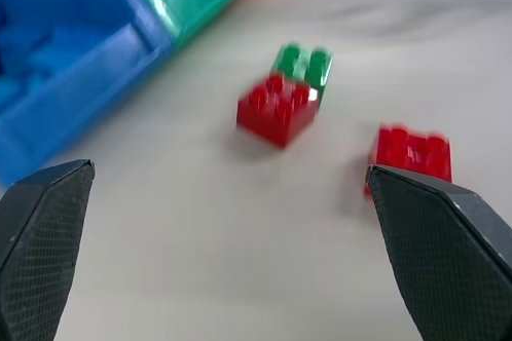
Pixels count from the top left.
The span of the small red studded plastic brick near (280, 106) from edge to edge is 38 millimetres.
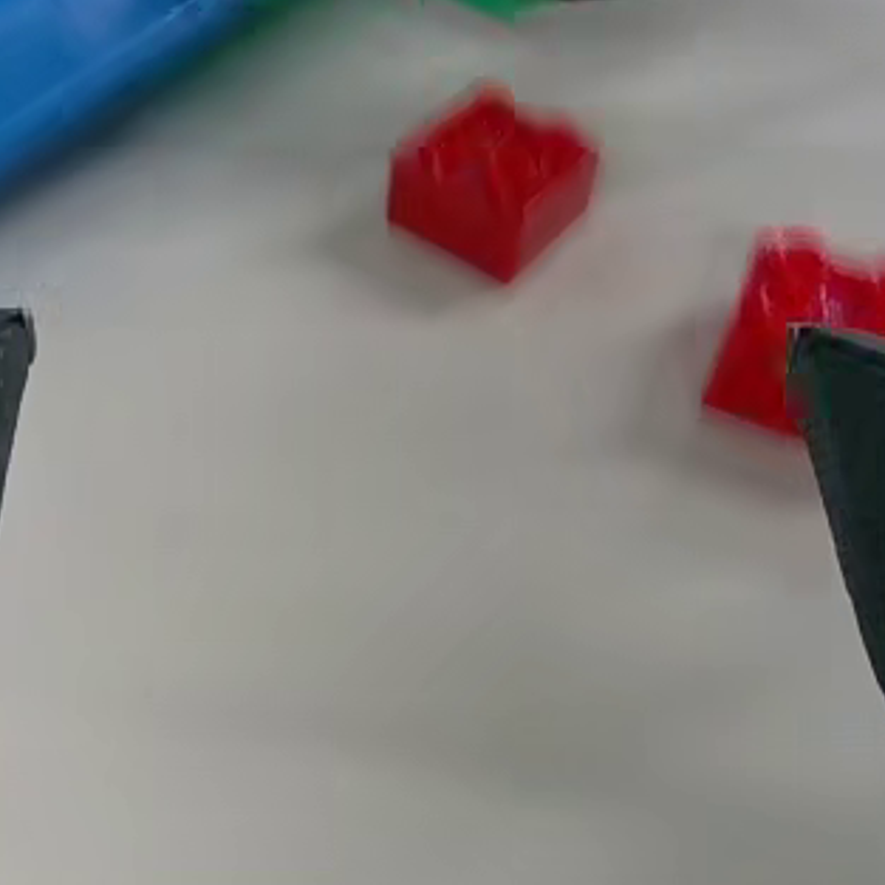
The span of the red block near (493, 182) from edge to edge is 37 millimetres.
